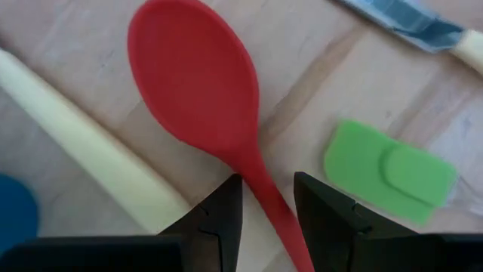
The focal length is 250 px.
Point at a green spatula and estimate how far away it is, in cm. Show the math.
Location: (389, 170)
Edge pixels: (381, 207), (409, 147)
Size in the image = sqrt((409 - 381)^2 + (207 - 147)^2) = 66 px
Actual size ≈ 3.1 cm
Depth = focal length * actual size / size in the image = 250 * 3.1 / 66 = 11.7 cm
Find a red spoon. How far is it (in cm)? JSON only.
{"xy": [192, 83], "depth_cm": 9.8}
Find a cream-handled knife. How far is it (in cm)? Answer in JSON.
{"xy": [83, 151], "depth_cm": 9.3}
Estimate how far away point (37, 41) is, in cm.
9.9
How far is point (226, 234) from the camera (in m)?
0.07
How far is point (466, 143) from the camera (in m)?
0.12
